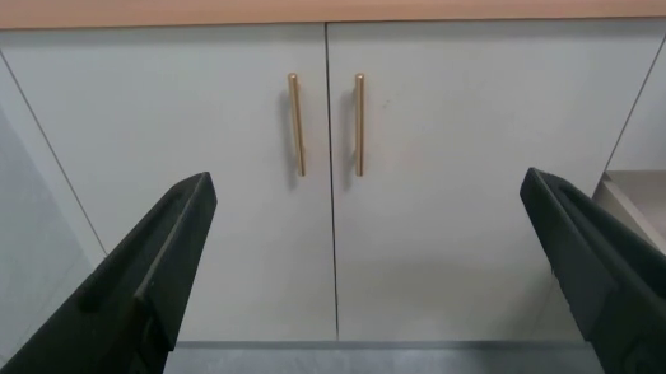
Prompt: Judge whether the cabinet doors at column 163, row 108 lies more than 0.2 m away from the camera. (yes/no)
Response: yes

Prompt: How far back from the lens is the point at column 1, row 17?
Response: 0.438 m

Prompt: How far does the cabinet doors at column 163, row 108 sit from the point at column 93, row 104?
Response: 0.082 m

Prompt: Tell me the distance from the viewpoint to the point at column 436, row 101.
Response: 0.493 m

